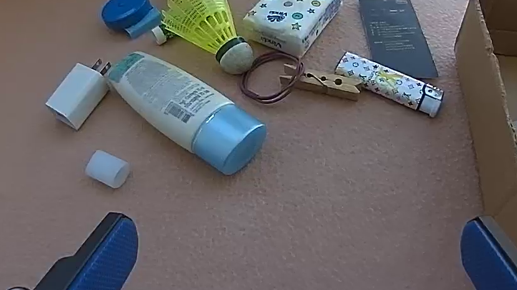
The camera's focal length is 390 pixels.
If I crop a thin strip at a time from the left side, which of the yellow shuttlecock or the dark card at 397,43 stays in the picture longer?
The dark card
If the yellow shuttlecock were nudged slightly rightward in the image, would it get farther sideways from the dark card at 397,43?
No
